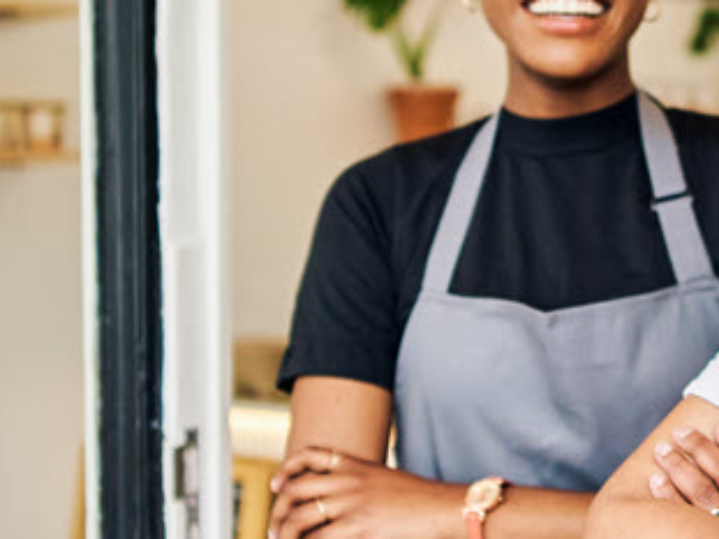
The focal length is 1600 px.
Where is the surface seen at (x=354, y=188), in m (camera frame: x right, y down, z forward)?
(0.00, -0.09, 1.72)

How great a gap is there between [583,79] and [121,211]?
483 millimetres

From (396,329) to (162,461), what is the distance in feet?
0.88

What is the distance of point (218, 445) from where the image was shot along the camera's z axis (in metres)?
1.63

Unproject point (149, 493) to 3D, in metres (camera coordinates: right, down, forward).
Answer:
(-0.20, 0.22, 1.62)

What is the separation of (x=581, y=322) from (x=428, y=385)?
0.56 feet

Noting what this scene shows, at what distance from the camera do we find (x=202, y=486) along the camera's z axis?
1609 millimetres

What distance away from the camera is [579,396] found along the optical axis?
5.25ft

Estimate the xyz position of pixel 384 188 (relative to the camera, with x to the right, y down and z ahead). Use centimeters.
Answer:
(3, -9, 171)

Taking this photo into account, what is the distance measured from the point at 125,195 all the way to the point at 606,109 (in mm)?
495

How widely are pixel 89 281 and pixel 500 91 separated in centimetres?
260

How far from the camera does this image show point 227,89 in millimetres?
1649

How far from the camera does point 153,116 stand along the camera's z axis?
1.62 metres

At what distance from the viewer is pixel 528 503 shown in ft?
4.85

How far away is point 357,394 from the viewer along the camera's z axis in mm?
1644

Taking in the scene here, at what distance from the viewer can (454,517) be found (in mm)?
1498

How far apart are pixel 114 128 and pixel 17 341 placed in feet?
3.52

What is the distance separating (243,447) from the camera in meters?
3.21
